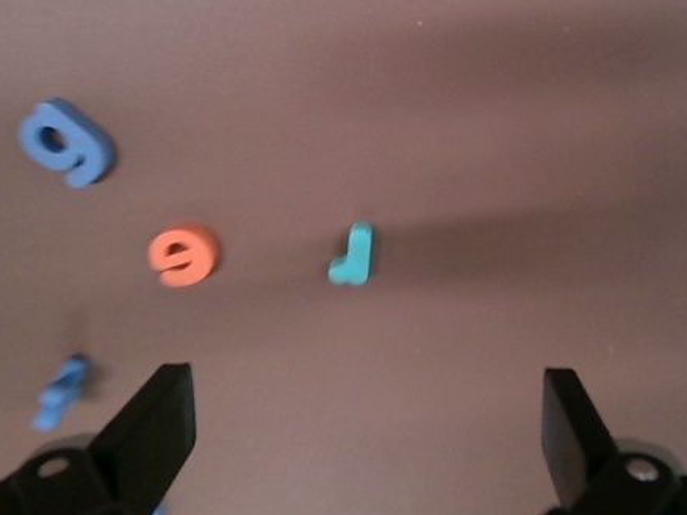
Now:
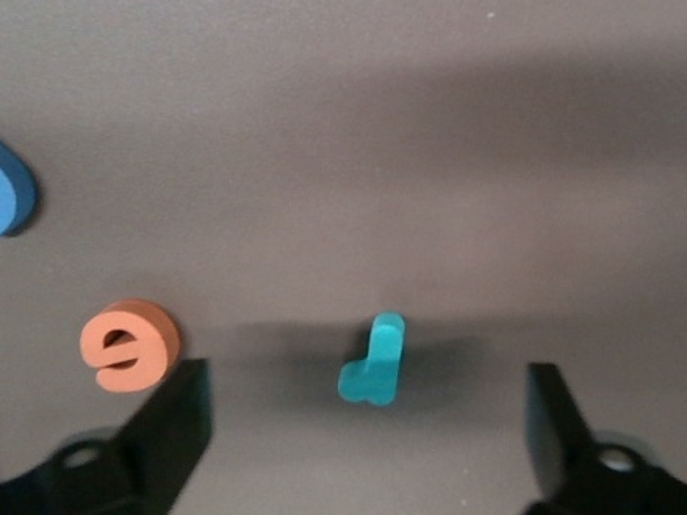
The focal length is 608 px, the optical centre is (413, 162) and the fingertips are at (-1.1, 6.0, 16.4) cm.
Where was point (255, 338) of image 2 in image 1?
[271, 242]
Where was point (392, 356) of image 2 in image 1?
[364, 252]
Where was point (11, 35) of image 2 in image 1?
[93, 41]
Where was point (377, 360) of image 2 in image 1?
[355, 255]
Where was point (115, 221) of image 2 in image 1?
[170, 168]
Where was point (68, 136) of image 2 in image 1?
[135, 111]
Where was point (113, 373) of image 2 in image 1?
[173, 273]
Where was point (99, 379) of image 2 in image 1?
[163, 278]
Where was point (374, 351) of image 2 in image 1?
[352, 249]
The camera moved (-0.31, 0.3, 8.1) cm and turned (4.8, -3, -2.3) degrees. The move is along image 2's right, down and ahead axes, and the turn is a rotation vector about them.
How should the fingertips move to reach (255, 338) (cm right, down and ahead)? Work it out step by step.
Same point in image 1: (271, 242)
Lens distortion: small
Without the rotation = (271, 242) rotated by (-4.8, 3, 2.3) degrees = (298, 288)
Disparity in y = 288 - 338 = -50 px
Pixels from centre = 288 - 162 = 126 px
Depth = (focal length * move down - pixels from centre * move ahead) / disparity = (608 * 0.3 - 126 * 8.1) / (-50) = (182.4 - 1020.6) / (-50) = -838.2 / (-50) = 16.8 cm
Right of the camera = (x - centre x) * depth / focal length = (255 - 413) * 16.8 / 608 = -4.4 cm
Down from the camera = (y - centre y) * depth / focal length = (338 - 162) * 16.8 / 608 = 4.9 cm
Offset = (right, down, depth) - fingertips = (-4.4, 4.9, 16.8) - (-1.1, 6.0, 16.4) = (-3.3, -1.1, 0.4) cm
Would the fingertips close on that exact spot? maybe
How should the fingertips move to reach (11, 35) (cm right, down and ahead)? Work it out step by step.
Same point in image 1: (93, 41)
Lens distortion: small
Without the rotation = (93, 41) rotated by (-4.8, 3, 2.3) degrees = (140, 84)
Disparity in x = 140 - 11 = 129 px
Pixels from centre = 140 - 413 = -273 px
Depth = (focal length * move right - pixels from centre * move ahead) / disparity = (608 * (-0.31) - (-273) * 8.1) / 129 = (-188.48 - (-2211.3)) / 129 = 2022.82 / 129 = 15.7 cm
Right of the camera = (x - centre x) * depth / focal length = (11 - 413) * 15.7 / 608 = -10.4 cm
Down from the camera = (y - centre y) * depth / focal length = (35 - 162) * 15.7 / 608 = -3.3 cm
Offset = (right, down, depth) - fingertips = (-10.4, -3.3, 15.7) - (-1.1, 6.0, 16.4) = (-9.3, -9.3, -0.7) cm
Would the fingertips close on that exact spot? no
